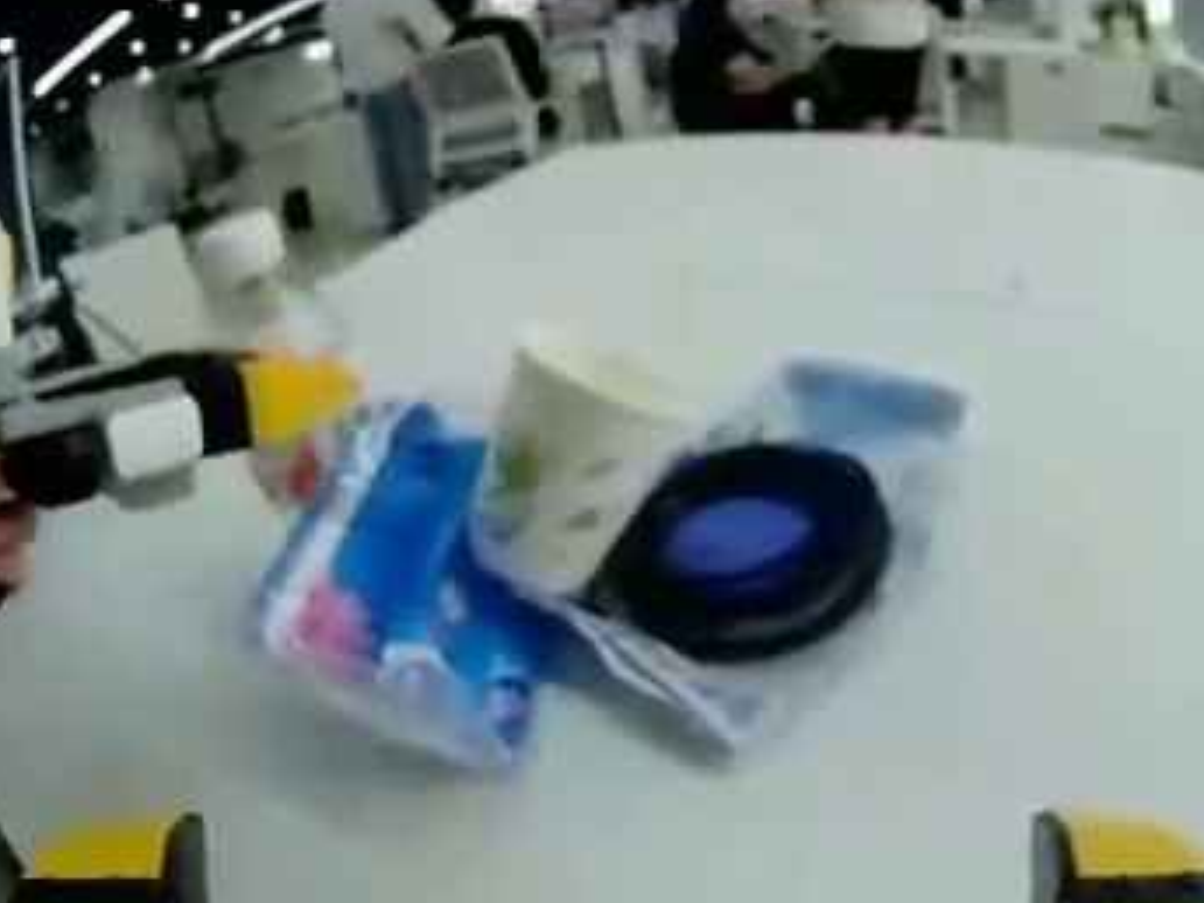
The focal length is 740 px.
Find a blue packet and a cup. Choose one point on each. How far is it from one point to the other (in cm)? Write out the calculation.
Blue packet: at (393, 593), depth ~ 23.7 cm
Cup: at (579, 460), depth ~ 24.2 cm
Offset in the image plane ~ 7.5 cm
Depth offset = 24.2 - 23.7 = 0.5 cm
Distance = sqrt(offset in the image plane**2 + depth offset**2) = sqrt(7.5**2 + 0.5**2) = 7.5 cm
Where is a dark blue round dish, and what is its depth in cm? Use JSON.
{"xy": [754, 547], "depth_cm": 28.6}
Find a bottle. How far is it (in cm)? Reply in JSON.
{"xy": [246, 264], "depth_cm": 24.2}
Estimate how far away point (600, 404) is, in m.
0.235
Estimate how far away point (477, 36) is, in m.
2.637
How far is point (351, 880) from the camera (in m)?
0.212
